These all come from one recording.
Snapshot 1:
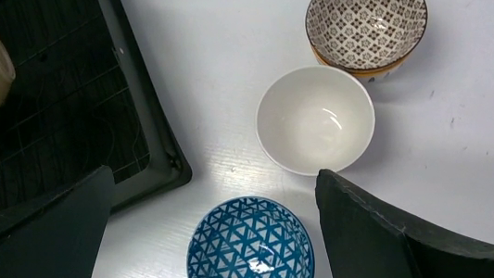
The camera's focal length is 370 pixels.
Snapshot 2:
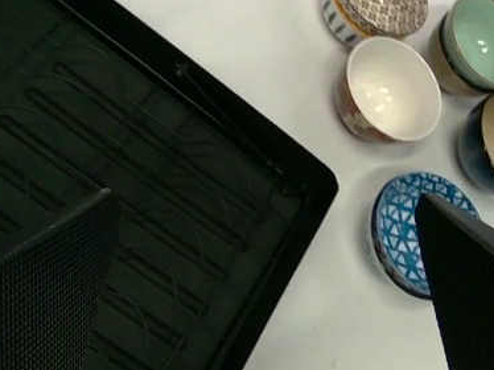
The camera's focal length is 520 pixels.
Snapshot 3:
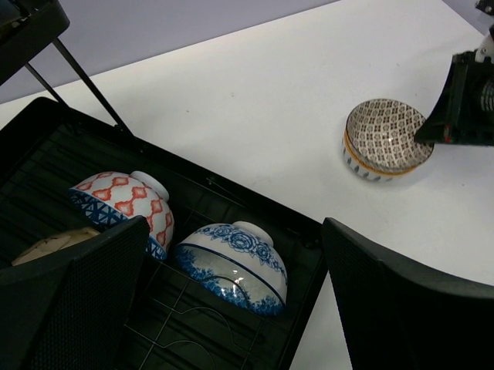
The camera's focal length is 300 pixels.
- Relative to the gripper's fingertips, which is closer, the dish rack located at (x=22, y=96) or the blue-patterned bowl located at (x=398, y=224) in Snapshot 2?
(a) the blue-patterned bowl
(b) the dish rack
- (b)
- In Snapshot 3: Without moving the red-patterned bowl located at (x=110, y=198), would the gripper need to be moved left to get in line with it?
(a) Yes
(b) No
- (a)
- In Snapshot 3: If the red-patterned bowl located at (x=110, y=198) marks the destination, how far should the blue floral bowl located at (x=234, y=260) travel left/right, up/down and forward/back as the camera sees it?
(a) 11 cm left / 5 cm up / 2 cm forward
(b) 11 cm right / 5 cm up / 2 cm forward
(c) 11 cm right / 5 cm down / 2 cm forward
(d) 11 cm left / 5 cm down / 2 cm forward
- (a)
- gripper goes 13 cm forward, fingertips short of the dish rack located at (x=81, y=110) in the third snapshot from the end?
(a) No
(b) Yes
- (b)
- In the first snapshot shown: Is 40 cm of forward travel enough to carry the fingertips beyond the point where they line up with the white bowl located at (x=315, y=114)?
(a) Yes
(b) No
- (a)
